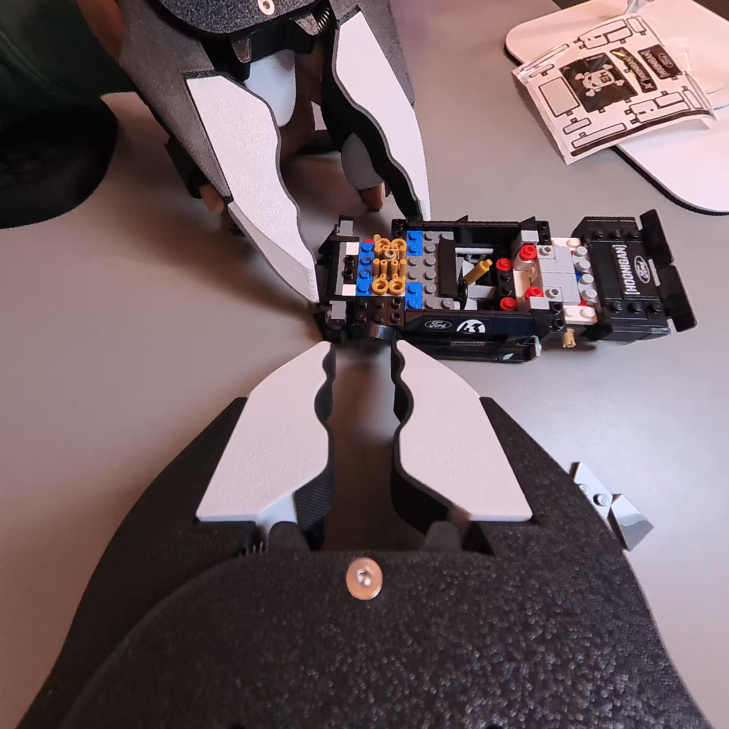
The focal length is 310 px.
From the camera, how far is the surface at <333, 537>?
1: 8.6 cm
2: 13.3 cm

2

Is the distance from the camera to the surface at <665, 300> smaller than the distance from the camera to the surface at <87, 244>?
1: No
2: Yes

2

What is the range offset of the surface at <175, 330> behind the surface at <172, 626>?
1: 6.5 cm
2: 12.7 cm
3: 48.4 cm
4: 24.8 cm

2

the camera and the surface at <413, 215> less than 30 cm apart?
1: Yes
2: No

1

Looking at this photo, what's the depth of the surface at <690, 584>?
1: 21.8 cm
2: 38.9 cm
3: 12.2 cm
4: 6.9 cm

3

